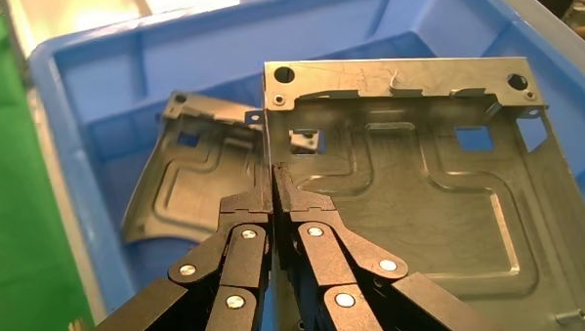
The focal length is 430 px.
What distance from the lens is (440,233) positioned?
7.11 inches

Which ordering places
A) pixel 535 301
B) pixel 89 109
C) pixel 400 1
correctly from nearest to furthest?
1. pixel 535 301
2. pixel 89 109
3. pixel 400 1

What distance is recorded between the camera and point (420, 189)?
0.619ft

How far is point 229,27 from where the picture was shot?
0.307 metres

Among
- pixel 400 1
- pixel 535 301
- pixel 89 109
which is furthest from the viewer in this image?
pixel 400 1

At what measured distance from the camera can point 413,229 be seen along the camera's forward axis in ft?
0.593

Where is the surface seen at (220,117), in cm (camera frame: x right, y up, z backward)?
(-5.3, 3.4, -30.3)

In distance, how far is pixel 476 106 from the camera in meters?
0.205

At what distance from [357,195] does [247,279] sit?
0.097 m

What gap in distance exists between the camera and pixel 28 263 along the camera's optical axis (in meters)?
0.468

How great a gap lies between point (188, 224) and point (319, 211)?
0.558 ft

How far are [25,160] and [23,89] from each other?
0.437 feet

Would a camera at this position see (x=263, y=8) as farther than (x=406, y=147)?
Yes

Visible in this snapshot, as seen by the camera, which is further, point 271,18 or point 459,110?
point 271,18

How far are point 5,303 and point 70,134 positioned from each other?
13.25 inches

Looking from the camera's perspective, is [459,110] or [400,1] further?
[400,1]

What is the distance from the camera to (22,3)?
0.338 metres

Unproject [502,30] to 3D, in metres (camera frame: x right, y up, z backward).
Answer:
(0.166, 0.107, -0.358)

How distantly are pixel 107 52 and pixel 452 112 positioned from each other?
0.210 meters

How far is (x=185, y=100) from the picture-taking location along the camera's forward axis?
0.309m

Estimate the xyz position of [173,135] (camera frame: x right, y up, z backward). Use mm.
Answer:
(-87, 22, -304)

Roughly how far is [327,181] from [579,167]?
0.256 m

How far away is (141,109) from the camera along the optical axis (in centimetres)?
31.4
